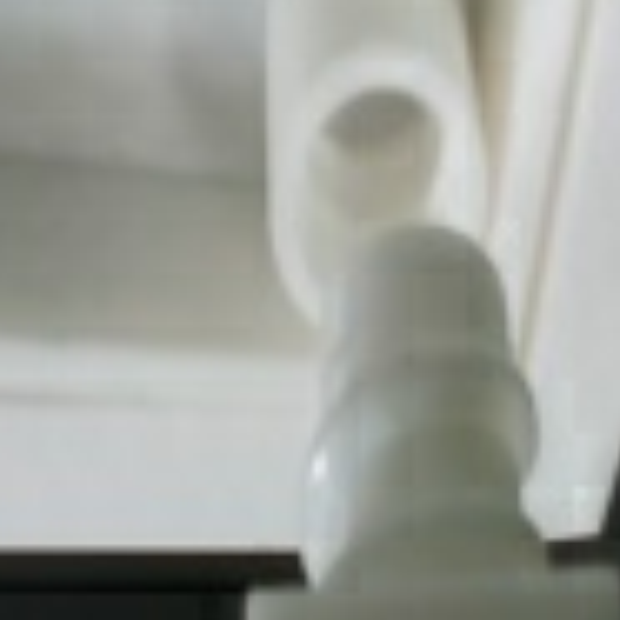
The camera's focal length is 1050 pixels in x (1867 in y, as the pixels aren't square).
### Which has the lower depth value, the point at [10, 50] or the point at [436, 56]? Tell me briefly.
Closer: the point at [436, 56]

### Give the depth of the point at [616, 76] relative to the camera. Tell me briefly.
The camera is 15.4 cm from the point at [616, 76].

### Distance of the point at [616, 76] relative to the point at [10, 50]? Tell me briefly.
Straight line: 9.6 cm.

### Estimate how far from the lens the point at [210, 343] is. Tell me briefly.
Depth: 17.2 cm.

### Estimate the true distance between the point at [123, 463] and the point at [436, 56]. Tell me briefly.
Approximately 6.6 cm.

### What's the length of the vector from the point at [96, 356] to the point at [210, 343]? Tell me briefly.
Just about 1.8 cm.

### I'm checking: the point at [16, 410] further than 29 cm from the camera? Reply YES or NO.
NO

